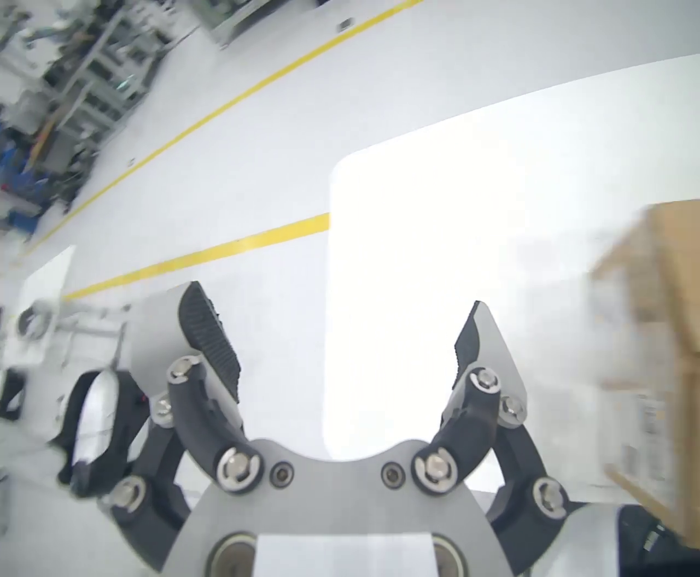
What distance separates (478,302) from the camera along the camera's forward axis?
0.375 feet

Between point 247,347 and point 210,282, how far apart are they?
0.56 meters

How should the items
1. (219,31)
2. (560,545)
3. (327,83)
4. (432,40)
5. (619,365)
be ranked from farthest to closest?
(219,31) > (327,83) > (432,40) > (560,545) > (619,365)

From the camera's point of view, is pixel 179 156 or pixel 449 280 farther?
pixel 179 156

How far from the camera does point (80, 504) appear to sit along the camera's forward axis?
1.59m

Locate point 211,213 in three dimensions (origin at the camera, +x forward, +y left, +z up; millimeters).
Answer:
(1851, 926, 559)

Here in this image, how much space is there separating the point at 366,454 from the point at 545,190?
0.47 metres

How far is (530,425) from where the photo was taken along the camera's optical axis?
0.31 metres

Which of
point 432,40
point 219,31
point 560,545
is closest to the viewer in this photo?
point 560,545

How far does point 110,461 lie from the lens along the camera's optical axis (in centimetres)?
125.3

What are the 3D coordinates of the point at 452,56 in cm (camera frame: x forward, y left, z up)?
(128.1, -58.0, 122.4)

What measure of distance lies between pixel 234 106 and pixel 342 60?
103.6cm

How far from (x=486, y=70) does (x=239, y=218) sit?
5.131 ft

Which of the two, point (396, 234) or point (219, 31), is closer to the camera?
point (396, 234)

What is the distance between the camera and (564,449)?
0.28 meters

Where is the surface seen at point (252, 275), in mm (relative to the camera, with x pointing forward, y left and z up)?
(1493, 506, 95)

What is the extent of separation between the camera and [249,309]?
1.43 metres

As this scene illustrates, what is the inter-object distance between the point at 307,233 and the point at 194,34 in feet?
13.59

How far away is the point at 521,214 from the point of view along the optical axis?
1.226 feet

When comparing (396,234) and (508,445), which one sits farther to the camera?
(396,234)

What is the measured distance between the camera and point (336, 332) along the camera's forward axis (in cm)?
46.0

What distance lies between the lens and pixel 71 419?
1.32 m

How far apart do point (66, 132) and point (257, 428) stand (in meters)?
5.06
